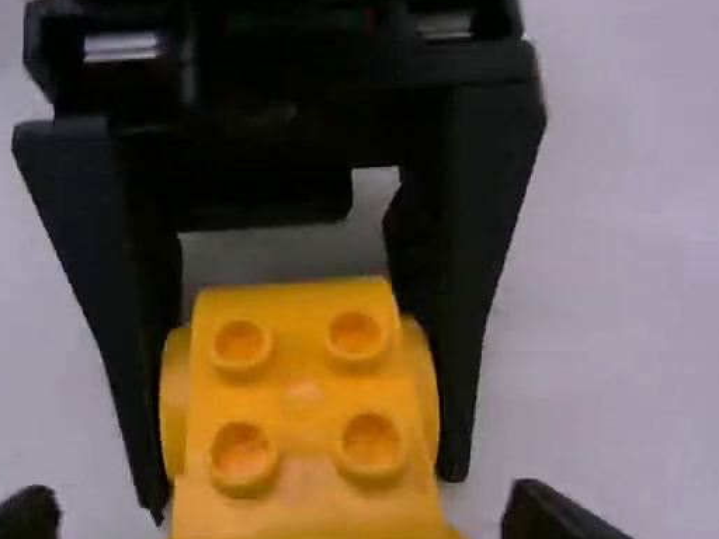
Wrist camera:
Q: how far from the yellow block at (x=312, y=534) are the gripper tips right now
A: Approx. 2.9 cm
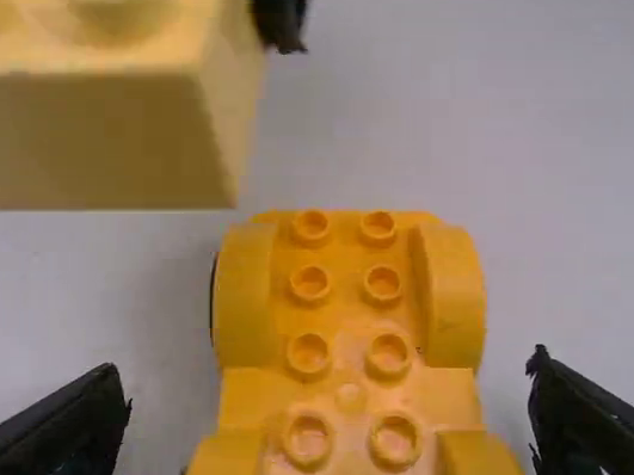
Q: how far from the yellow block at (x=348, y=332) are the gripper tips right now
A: Approx. 1.2 cm
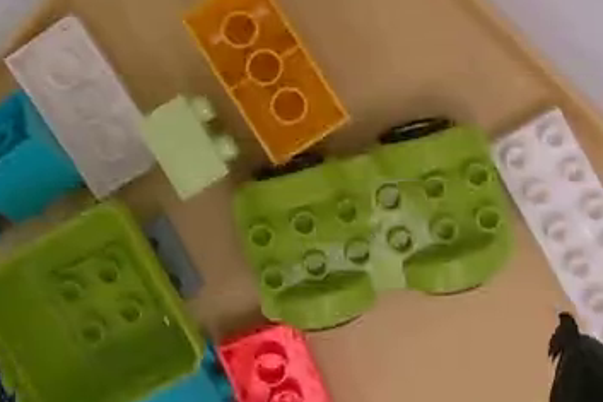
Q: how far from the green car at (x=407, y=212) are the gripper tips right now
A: Approx. 15.2 cm
